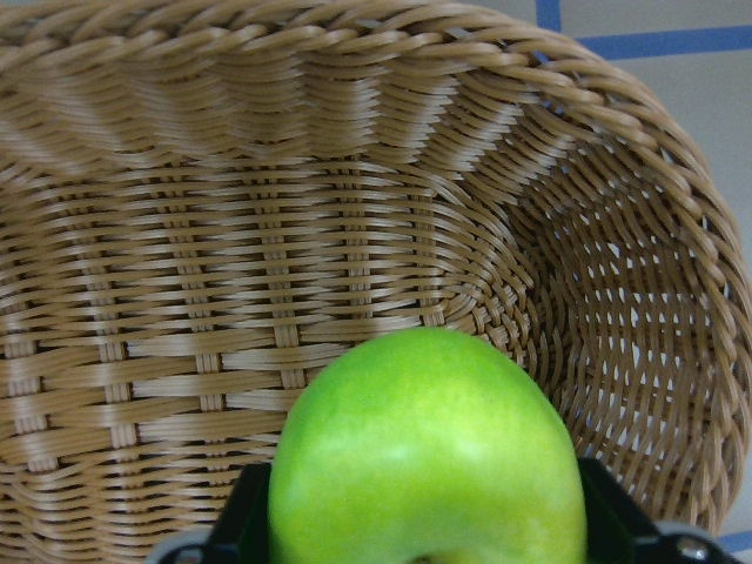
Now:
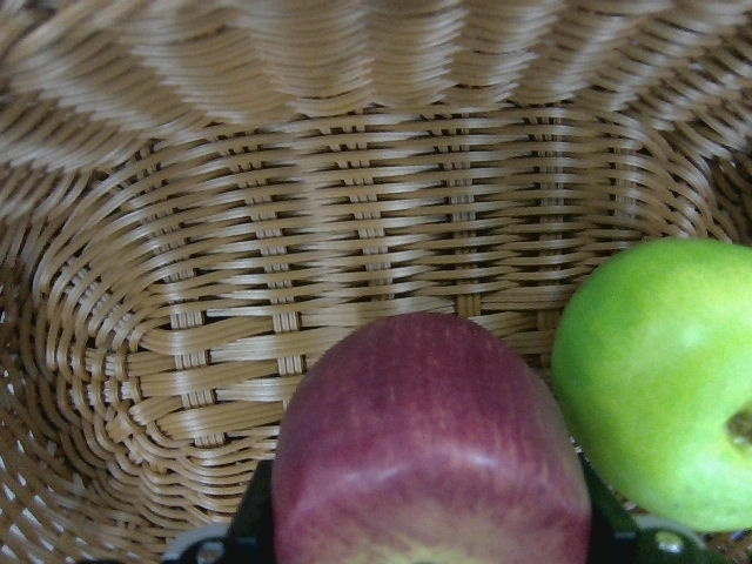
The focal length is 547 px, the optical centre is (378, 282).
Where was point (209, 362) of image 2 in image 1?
[42, 389]
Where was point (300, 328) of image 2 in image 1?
[125, 357]
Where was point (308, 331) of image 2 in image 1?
[133, 361]
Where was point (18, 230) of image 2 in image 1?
out of view
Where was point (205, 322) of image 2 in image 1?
[37, 351]
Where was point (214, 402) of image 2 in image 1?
[46, 428]
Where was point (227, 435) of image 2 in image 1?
[60, 460]
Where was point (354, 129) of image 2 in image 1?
[173, 180]
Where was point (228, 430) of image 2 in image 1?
[62, 455]
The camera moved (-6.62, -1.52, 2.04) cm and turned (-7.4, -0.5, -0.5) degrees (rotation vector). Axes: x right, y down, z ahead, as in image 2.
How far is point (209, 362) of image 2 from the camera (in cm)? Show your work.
Same point in image 1: (42, 389)
Lens distortion: small
Without the rotation = (42, 389) rotated by (7.4, 0.5, 0.5) degrees = (53, 314)
Shift in x = 53 − 209 = -156 px
Pixels from centre = 53 − 378 = -325 px
Depth = (focal length × move right − pixels from centre × move ahead) / shift = (547 × (-6.62) − (-325) × 2.04) / (-156) = (-3621.14 − (-663)) / (-156) = -2958.14 / (-156) = 19.0 cm
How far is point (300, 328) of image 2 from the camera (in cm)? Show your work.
Same point in image 1: (125, 357)
Lens distortion: small
Without the rotation = (125, 357) rotated by (7.4, 0.5, 0.5) degrees = (133, 284)
Shift in x = 133 − 300 = -167 px
Pixels from centre = 133 − 378 = -245 px
Depth = (focal length × move right − pixels from centre × move ahead) / shift = (547 × (-6.62) − (-245) × 2.04) / (-167) = (-3621.14 − (-499.8)) / (-167) = -3121.34 / (-167) = 18.7 cm
